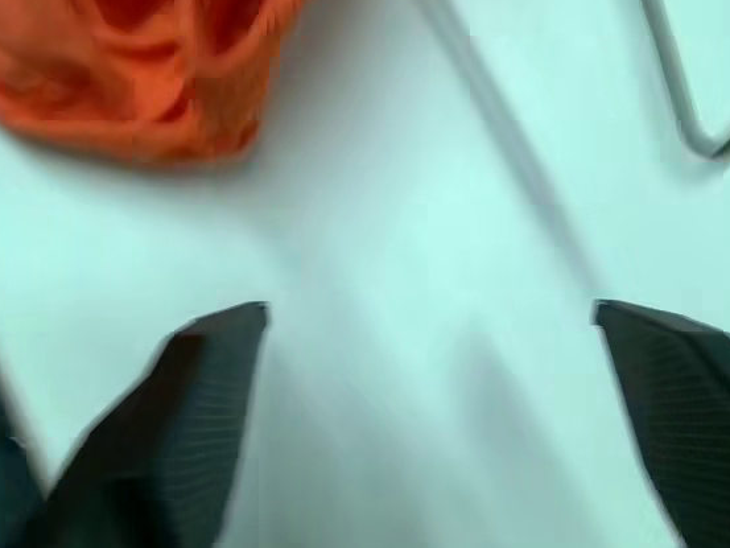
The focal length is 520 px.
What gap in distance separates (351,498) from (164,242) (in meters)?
0.077

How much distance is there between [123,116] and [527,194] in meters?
0.119

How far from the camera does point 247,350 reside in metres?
0.091

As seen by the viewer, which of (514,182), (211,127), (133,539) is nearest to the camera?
(133,539)

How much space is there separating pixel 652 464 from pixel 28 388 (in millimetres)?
122

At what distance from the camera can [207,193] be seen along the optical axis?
12.8cm

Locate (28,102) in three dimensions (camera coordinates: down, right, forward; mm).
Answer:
(-37, -73, 113)

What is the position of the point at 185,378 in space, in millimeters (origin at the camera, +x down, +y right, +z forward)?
(14, -24, 69)

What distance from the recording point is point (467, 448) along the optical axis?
0.143 metres

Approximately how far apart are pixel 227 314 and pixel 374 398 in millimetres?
58

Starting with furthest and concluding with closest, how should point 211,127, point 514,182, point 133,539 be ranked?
1. point 514,182
2. point 211,127
3. point 133,539

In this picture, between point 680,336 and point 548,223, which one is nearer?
point 680,336

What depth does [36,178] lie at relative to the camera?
0.117 metres

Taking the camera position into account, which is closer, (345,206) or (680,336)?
(680,336)

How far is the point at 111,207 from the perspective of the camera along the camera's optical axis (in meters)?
0.121

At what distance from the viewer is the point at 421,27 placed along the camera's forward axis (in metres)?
0.163

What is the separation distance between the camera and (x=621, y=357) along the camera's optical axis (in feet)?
0.309

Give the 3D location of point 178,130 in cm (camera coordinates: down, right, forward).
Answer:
(-3.1, -4.0, 11.3)

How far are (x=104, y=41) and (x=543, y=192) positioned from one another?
0.431 ft

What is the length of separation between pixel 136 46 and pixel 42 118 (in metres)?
0.026

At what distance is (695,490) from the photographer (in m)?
0.072

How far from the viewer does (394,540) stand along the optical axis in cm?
13.1

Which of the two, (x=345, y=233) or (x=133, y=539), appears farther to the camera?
(x=345, y=233)
